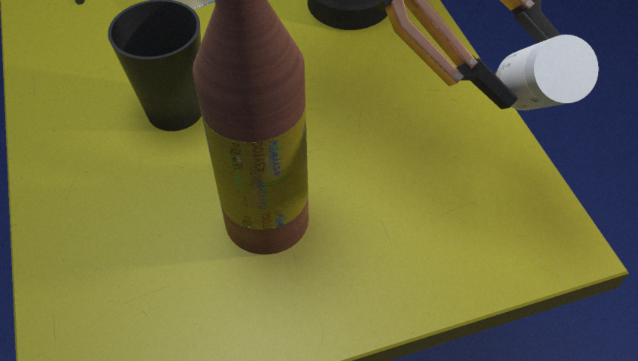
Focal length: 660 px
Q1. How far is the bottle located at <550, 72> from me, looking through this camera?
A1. 0.442 m

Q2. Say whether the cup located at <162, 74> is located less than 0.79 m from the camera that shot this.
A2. yep

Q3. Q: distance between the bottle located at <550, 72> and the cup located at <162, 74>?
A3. 0.328 m

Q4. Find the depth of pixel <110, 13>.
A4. 0.770 m

